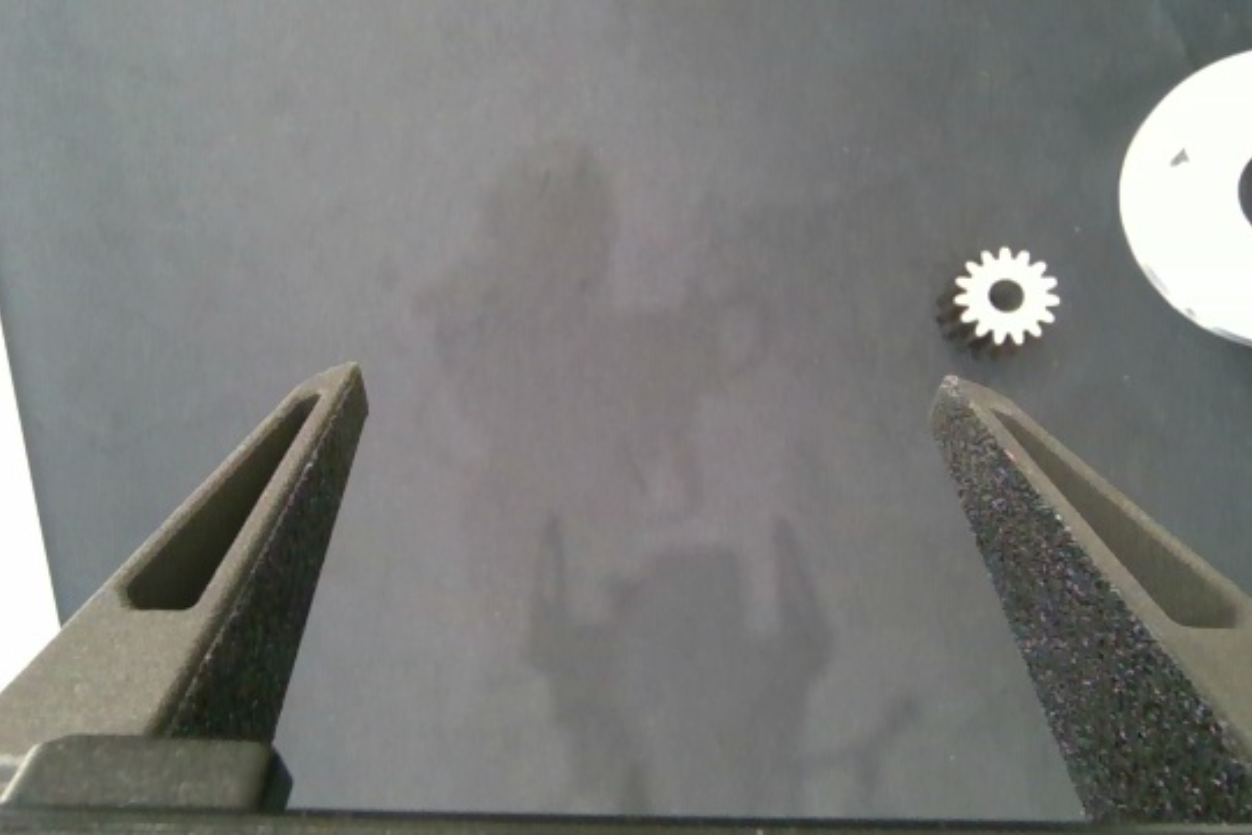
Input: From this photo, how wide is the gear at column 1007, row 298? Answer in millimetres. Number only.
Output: 41
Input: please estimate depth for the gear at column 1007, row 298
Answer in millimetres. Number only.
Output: 326
